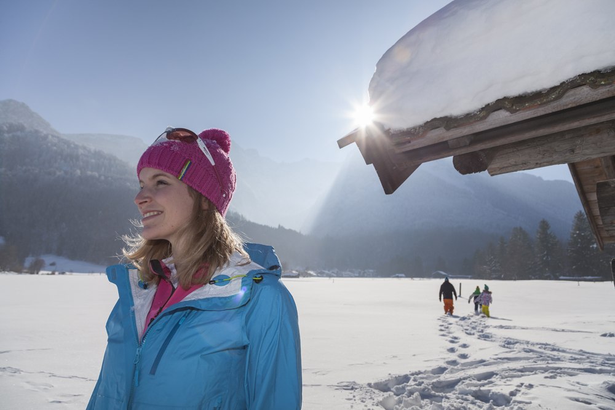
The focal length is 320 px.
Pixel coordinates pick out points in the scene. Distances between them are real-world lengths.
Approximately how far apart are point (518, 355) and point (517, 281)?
4590 cm

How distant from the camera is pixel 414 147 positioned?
251cm

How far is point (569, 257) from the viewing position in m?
64.0

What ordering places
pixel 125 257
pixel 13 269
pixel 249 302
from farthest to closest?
pixel 13 269
pixel 125 257
pixel 249 302

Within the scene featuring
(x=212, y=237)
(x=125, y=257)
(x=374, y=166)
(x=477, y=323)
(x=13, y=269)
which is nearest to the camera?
(x=212, y=237)

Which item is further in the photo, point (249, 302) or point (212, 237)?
point (212, 237)

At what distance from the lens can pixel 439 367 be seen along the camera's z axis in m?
6.12

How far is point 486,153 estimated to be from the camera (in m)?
2.70

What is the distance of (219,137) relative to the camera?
83.9 inches

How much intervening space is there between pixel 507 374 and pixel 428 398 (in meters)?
2.14

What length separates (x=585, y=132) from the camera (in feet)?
7.44

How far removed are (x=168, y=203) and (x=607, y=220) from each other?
20.2ft

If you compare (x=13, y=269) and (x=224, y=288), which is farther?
(x=13, y=269)

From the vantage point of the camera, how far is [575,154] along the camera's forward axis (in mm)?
2318

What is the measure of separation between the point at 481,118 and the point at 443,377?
5163 mm

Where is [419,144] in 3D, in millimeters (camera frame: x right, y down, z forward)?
(855, -464, 2432)

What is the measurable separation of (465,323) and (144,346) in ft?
43.6

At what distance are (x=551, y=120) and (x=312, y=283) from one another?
45997 millimetres

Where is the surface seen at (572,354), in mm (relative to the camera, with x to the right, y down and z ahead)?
(6016, 3396, 7254)

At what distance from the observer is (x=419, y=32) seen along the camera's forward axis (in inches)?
91.7

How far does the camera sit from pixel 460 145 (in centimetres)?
245

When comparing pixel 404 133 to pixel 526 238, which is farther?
pixel 526 238

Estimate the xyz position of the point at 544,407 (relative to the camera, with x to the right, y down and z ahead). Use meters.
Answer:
(3.28, 2.80, 4.42)
